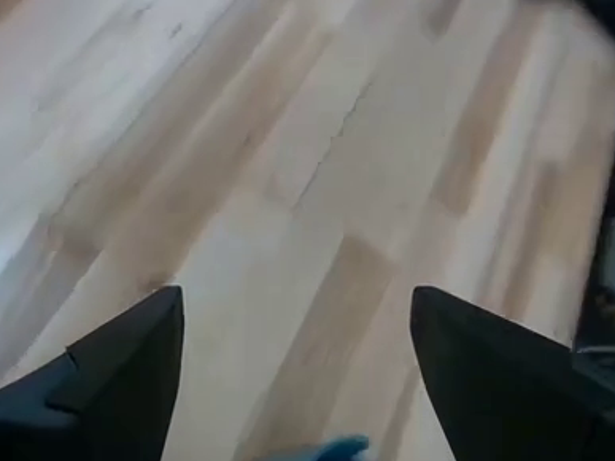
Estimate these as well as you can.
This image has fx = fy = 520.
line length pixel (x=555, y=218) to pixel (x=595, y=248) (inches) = 2
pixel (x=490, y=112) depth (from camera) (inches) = 20
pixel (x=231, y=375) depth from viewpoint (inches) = 12
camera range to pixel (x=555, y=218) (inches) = 20
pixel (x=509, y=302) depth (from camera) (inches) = 18
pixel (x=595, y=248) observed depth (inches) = 21
